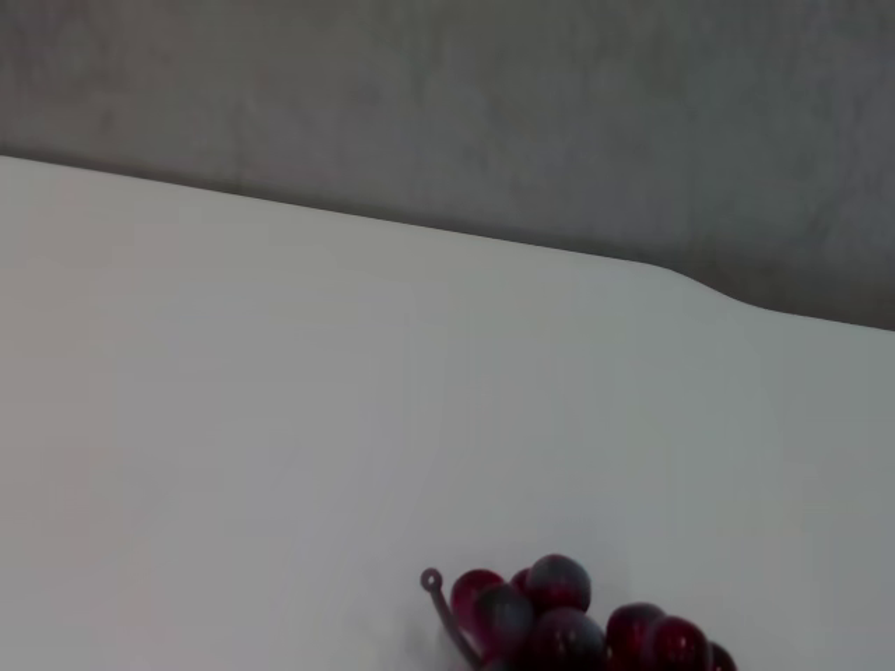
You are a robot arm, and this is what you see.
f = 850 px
| the grape at <557, 583> width (real) (millimeters) | 16 |
